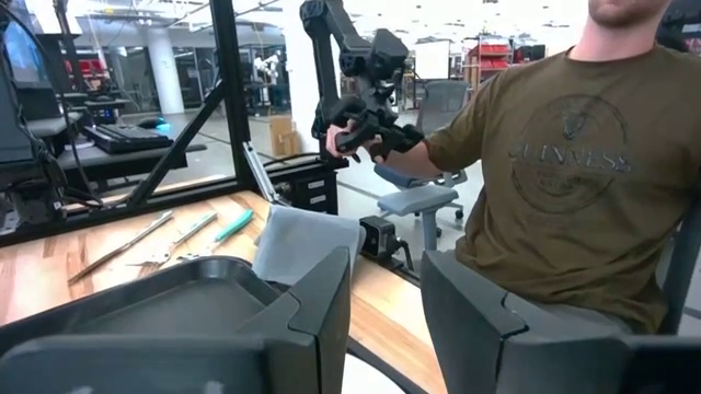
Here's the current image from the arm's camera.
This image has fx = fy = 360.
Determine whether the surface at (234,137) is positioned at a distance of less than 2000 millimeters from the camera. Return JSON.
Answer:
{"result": true}
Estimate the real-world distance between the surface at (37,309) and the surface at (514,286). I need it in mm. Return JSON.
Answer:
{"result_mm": 698}
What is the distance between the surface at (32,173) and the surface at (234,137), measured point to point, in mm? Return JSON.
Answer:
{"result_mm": 368}
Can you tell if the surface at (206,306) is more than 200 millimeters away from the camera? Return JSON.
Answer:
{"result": true}
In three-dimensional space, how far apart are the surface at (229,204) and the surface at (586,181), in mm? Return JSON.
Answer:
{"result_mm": 670}
